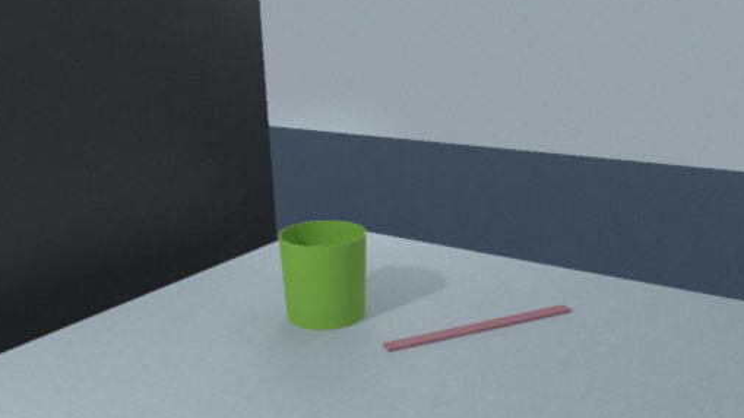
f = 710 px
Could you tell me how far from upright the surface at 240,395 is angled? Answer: 90°
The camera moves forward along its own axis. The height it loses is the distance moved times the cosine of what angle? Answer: 74°
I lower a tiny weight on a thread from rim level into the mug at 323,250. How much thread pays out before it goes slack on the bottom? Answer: 9 centimetres
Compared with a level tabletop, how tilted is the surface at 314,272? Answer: 88°
